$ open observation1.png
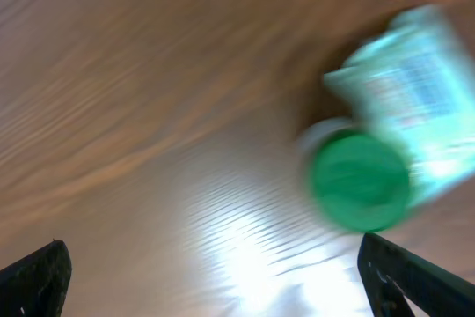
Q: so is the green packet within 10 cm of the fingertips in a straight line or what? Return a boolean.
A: False
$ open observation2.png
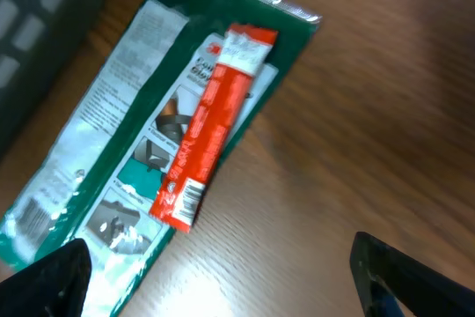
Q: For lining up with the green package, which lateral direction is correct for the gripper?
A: Left
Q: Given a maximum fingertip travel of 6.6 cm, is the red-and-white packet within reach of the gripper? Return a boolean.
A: False
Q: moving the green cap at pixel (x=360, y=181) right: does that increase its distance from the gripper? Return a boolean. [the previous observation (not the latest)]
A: True
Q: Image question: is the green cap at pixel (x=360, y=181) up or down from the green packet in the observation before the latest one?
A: Down
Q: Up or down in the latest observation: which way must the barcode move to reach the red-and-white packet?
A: Up
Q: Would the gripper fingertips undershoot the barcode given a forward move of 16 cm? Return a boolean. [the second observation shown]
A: False
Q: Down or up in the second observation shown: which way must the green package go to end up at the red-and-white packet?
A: Up
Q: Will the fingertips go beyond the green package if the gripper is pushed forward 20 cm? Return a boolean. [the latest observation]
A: True
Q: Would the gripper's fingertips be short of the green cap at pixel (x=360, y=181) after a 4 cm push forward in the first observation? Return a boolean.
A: True
